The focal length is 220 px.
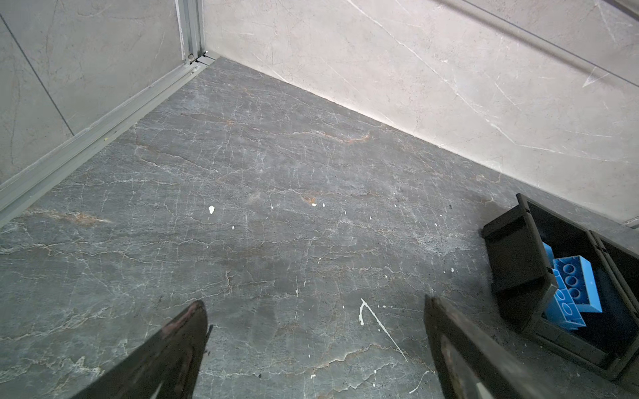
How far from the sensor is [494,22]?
15.17 inches

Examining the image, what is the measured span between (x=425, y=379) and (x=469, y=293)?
132 millimetres

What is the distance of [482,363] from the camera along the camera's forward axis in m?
0.065

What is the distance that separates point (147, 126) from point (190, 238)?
7.02 inches

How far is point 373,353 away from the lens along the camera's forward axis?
0.227m

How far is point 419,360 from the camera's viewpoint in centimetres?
23.5

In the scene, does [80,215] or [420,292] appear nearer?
[80,215]

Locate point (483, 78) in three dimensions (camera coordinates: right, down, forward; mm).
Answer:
(324, -205, 442)

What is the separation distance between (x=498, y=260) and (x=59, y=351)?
0.491 m

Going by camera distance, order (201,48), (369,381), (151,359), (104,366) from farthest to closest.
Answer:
(201,48), (369,381), (104,366), (151,359)

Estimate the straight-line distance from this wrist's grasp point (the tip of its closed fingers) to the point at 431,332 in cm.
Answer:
4.9

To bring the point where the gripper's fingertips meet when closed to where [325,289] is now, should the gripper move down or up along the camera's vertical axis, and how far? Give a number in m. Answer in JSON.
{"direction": "down", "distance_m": 0.054}

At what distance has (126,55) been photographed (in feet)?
1.184

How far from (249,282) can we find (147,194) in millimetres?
151

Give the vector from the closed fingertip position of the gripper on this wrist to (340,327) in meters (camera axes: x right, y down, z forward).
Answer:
(0.023, 0.083, 0.138)

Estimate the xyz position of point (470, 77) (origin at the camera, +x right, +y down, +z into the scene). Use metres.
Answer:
(0.300, -0.209, 0.445)

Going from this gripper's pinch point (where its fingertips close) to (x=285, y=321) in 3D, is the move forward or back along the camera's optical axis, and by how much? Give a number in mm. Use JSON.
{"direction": "forward", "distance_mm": 127}

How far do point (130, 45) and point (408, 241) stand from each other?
52.6cm

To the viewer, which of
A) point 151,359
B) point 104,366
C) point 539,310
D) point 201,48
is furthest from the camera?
point 201,48

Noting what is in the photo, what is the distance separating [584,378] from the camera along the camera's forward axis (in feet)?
0.915

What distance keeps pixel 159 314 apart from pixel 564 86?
0.714m

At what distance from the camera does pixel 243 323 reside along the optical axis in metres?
0.210

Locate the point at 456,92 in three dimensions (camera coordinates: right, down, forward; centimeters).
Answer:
(28.7, -18.9, 46.6)

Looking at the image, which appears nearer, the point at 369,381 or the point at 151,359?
the point at 151,359

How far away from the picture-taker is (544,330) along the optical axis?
25.5 centimetres

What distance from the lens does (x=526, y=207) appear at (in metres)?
0.322

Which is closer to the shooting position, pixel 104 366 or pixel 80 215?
pixel 104 366
